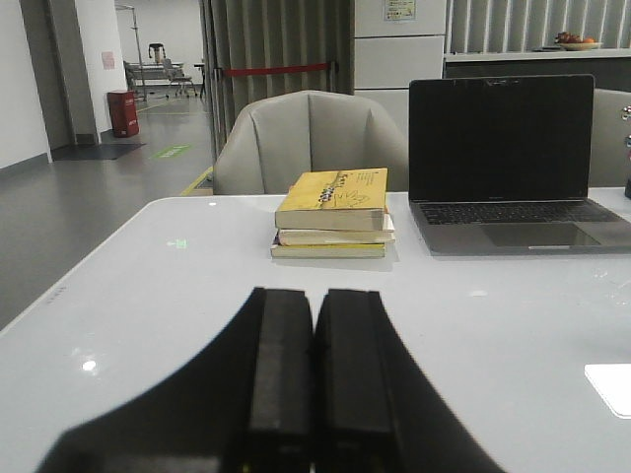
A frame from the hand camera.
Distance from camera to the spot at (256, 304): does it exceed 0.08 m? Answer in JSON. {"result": true}
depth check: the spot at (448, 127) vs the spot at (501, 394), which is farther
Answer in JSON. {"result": "spot at (448, 127)"}
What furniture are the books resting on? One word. Table
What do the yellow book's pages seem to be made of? Paper
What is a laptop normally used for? It is used for computing tasks such as typing, browsing and running programs.
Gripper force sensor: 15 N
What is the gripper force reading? 15 N
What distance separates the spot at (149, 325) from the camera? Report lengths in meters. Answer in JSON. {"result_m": 0.506}
